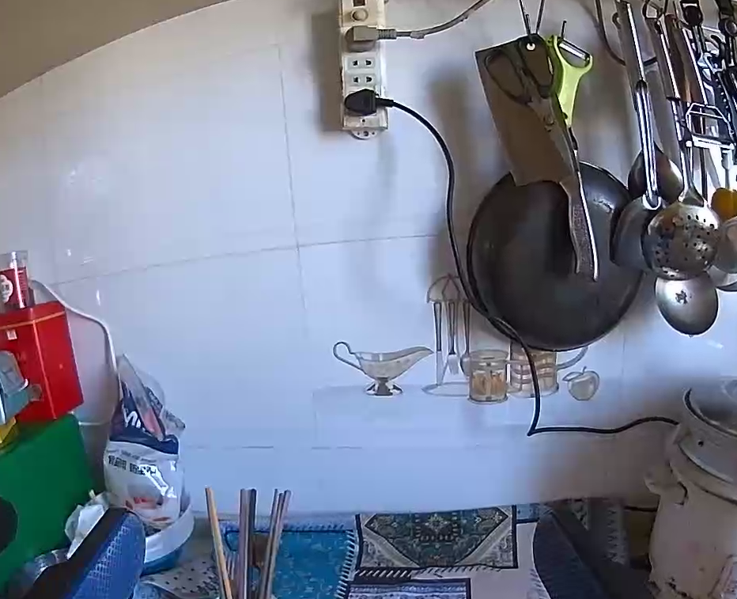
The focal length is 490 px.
From where the picture was taken, the spot at pixel (699, 274) is about 52 centimeters away.
Going straight from the spot at pixel (685, 249) to the spot at pixel (699, 274) covers 5 centimeters.
From where the picture was taken, the spot at pixel (356, 298) is about 65 centimeters away.
The camera is separated from the spot at pixel (685, 249) by 50 centimeters.
